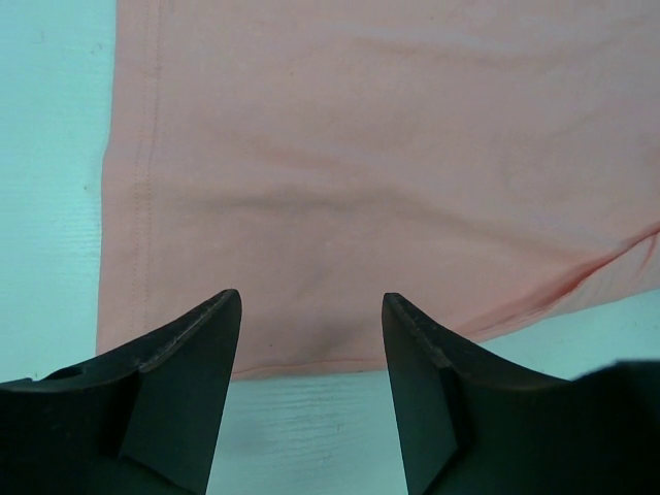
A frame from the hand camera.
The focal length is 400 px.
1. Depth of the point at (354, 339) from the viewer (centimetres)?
23.7 cm.
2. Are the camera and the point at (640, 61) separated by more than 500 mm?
Nope.
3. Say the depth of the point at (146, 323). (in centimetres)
21.6 cm.
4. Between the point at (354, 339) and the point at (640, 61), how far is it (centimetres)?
30.2 cm.
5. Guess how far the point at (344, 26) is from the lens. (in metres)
0.256 m.
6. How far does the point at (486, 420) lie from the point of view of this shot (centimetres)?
6.1 cm.
